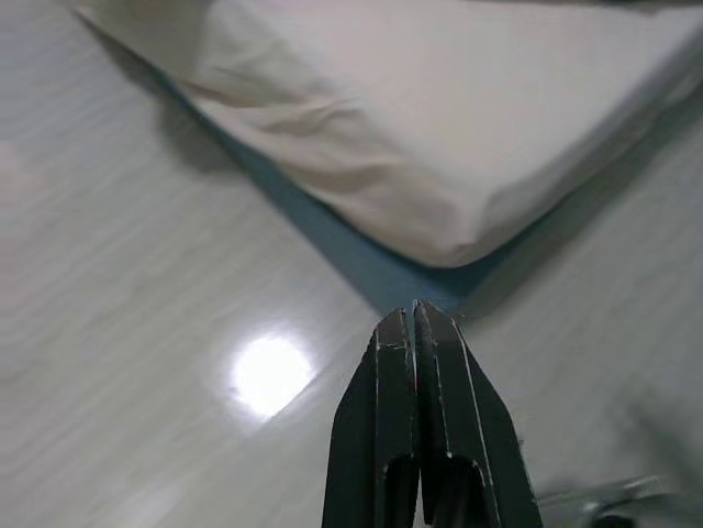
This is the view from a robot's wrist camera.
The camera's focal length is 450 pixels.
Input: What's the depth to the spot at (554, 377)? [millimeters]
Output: Depth: 799 millimeters.
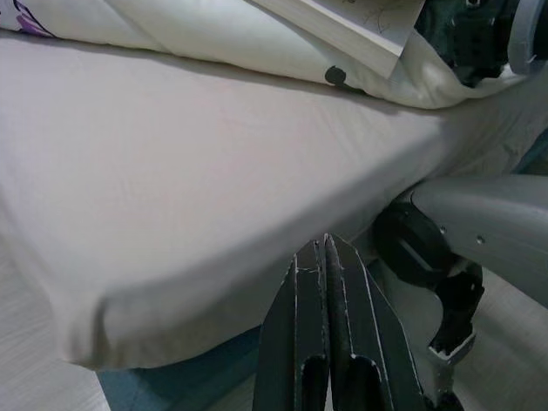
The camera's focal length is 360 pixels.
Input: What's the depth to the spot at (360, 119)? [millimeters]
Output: Depth: 283 millimeters.
